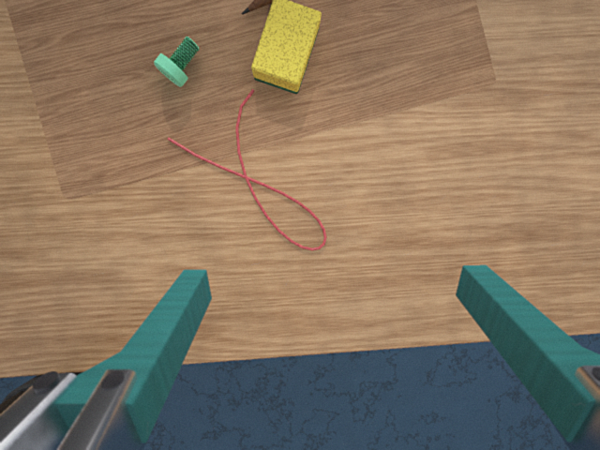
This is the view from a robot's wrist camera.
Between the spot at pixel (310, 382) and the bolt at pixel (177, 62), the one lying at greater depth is the spot at pixel (310, 382).
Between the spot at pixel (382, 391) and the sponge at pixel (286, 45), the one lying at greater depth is the spot at pixel (382, 391).
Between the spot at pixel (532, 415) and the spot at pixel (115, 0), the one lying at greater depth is the spot at pixel (532, 415).
